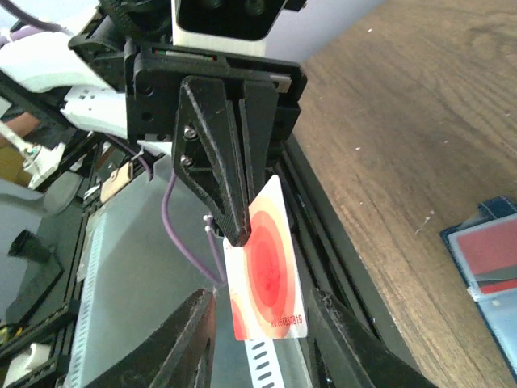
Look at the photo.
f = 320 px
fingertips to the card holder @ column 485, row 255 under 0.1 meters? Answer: nope
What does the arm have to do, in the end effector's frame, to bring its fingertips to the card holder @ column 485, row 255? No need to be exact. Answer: right by 0.20 meters, down by 0.10 meters, forward by 0.16 meters
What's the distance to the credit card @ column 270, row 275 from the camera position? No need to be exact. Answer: 0.12 meters
